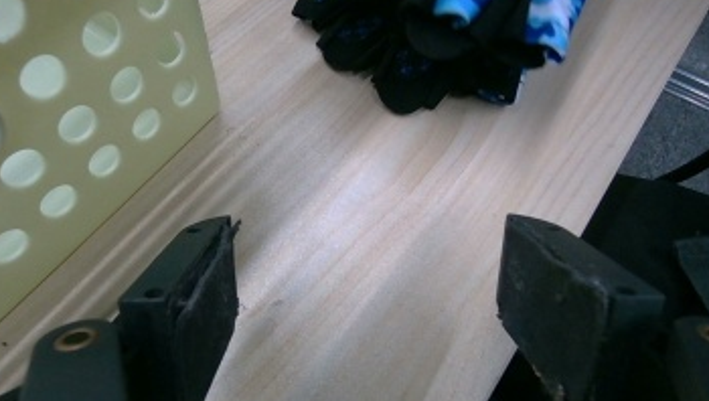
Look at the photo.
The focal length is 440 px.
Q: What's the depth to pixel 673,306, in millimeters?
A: 205
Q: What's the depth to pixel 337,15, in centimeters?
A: 16.8
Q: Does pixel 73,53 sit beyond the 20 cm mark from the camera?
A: nope
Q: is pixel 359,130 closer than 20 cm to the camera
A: yep
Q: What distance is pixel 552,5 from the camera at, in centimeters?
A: 13.8
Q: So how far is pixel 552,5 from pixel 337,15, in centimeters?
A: 7.4
